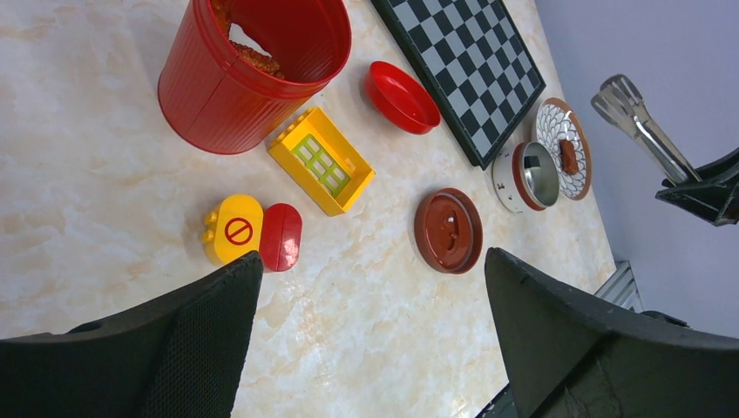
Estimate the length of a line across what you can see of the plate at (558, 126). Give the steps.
Physical size ≈ 20.1 cm
Edge pixels: (543, 102), (587, 192)
Apparent size = √((587 - 543)² + (192 - 102)²) = 100 px
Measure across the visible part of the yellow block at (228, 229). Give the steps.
Physical size ≈ 5.3 cm
Edge pixels: (202, 240), (263, 215)
Apparent size = √((263 - 202)² + (240 - 215)²) = 66 px
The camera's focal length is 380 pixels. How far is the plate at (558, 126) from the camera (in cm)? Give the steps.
Depth = focal length · physical size / apparent size = 380 · 20.1 / 100 = 76.4 cm
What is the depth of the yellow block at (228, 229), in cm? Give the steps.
Depth = focal length · physical size / apparent size = 380 · 5.3 / 66 = 30.5 cm
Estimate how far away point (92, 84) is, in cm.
30.1
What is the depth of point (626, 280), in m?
0.86
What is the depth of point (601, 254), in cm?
81.7
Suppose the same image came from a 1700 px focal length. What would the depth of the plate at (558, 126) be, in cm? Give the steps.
Depth = focal length · physical size / apparent size = 1700 · 20.1 / 100 = 341.7 cm
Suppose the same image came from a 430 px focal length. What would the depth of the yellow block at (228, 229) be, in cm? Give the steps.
Depth = focal length · physical size / apparent size = 430 · 5.3 / 66 = 34.5 cm
